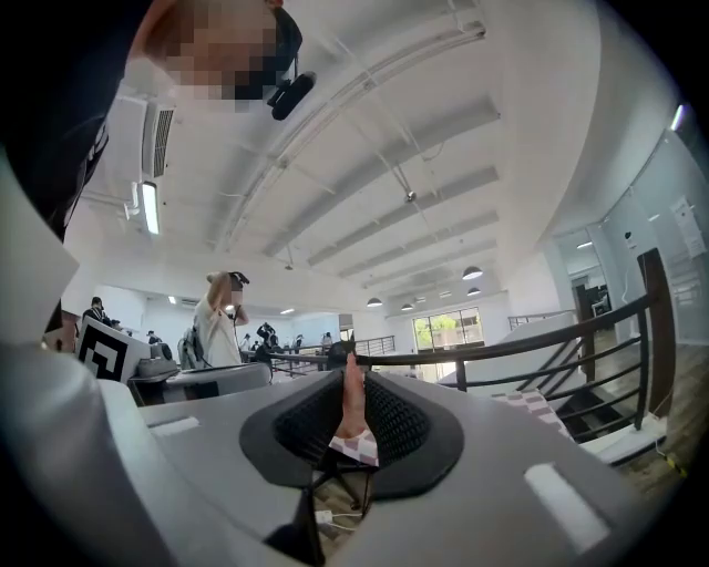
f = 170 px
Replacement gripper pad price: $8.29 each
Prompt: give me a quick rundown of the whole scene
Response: It's a fisheye view of a bright, white indoor workspace with a high beamed ceiling. A gripper is in the foreground, a dark railing runs along the right, and several people are on the left and in the background. Daylight comes through a window at the far end.

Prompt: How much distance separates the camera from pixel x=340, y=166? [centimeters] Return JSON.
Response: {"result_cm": 226}

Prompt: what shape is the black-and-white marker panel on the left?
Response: Roughly square

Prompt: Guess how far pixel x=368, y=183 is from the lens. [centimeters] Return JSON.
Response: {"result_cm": 240}

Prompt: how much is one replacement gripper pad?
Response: $8.29

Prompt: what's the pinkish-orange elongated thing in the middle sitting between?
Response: It's between the two black textured gripper jaws.

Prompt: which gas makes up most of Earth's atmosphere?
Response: Nitrogen

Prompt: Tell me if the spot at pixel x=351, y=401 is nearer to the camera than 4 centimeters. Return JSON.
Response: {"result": false}

